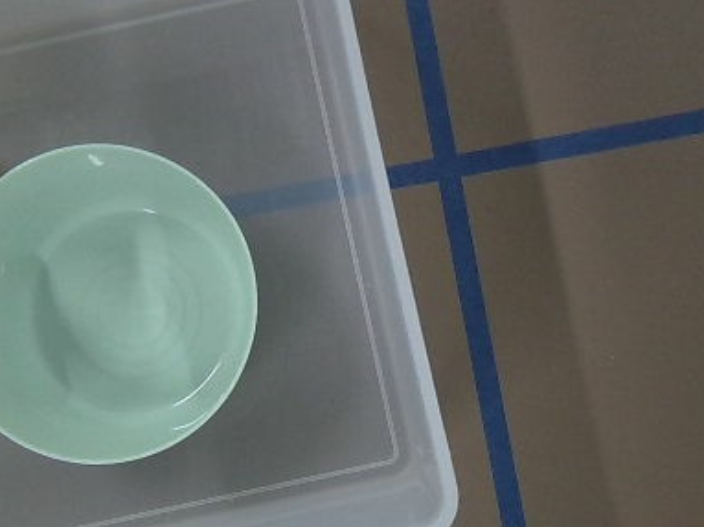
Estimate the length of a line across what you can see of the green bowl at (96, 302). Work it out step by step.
Real size ≈ 11.9 cm
Edge pixels: (97, 145), (97, 465)
Apparent size = 465 − 145 = 320 px
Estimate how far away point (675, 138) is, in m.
0.362
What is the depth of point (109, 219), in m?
0.363
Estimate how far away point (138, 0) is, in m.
0.362
